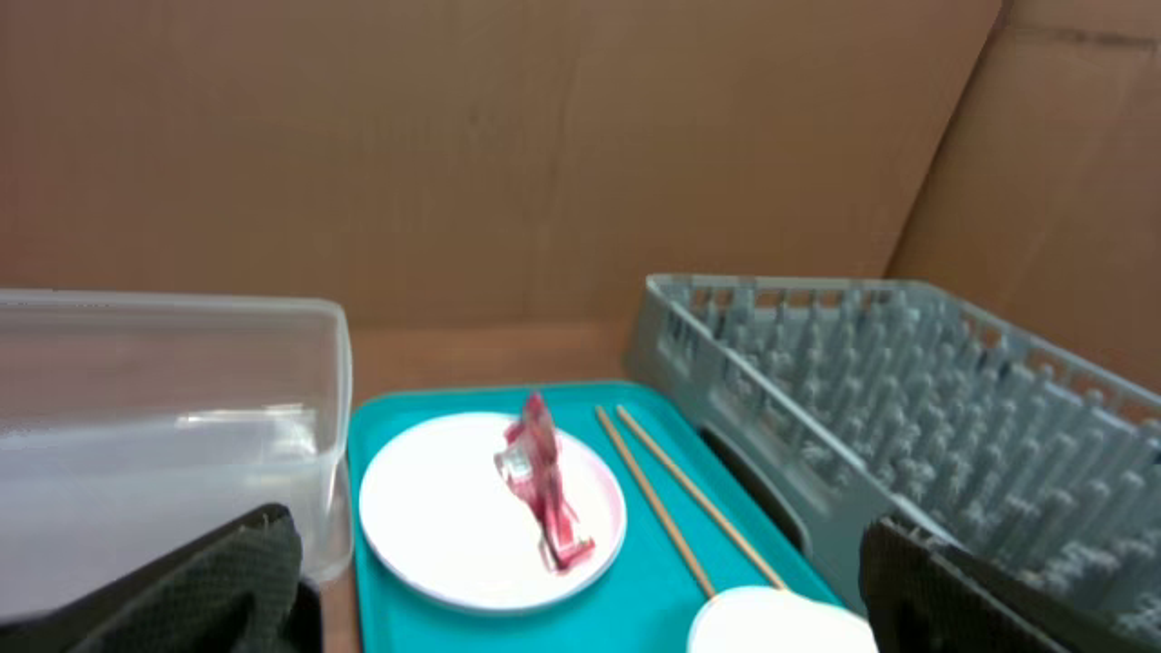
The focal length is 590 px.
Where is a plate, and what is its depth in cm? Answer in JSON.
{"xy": [448, 526], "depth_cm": 40.6}
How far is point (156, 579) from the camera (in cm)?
6.6
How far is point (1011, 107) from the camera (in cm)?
86.3
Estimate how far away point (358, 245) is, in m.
0.603
